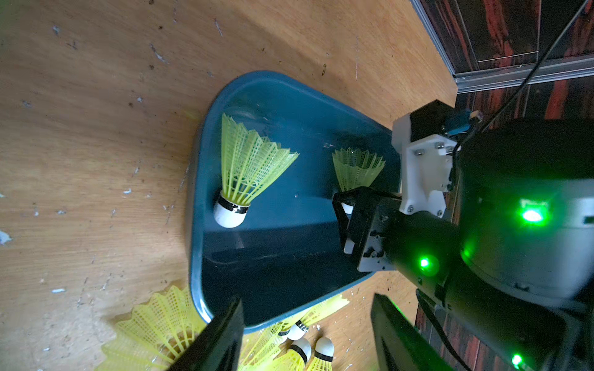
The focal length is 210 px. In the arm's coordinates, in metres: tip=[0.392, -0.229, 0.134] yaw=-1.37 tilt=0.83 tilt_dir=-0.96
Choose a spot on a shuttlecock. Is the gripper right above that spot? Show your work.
Shuttlecock: at (254, 161)
Where the gripper would land: (205, 232)
Gap right in the picture ≈ 0.024 m
Gap up in the picture ≈ 0.057 m
Picture right, in the arm's axes = (cos(yaw), sin(yaw)) = (cos(-1.37), sin(-1.37)) = (0.199, -0.980)
Picture up, in the arm's axes = (-sin(yaw), cos(yaw)) = (0.980, 0.199)
Move = gap right * picture right + gap up * picture up = 0.024 * (0.199, -0.980) + 0.057 * (0.980, 0.199) = (0.061, -0.012) m
Target = tip + move = (0.392, -0.229) + (0.061, -0.012) = (0.453, -0.241) m
Length of the move = sqrt(0.061^2 + (-0.012)^2) = 0.062 m
Lined up (within 0.02 m)? 0.062 >= 0.02, so no
